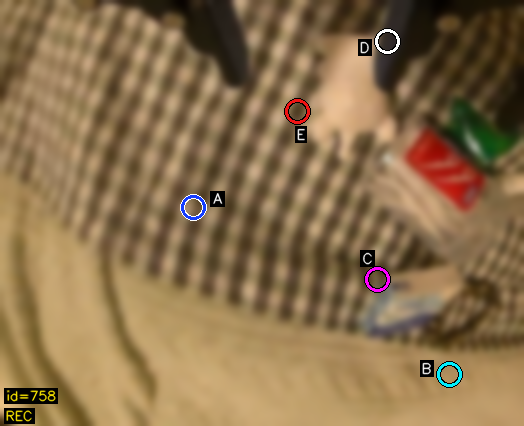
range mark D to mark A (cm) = 14.7
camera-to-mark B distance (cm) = 21.7
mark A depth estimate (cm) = 19.4
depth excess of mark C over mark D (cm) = 13.4
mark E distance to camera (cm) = 17.6
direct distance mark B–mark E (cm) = 25.6
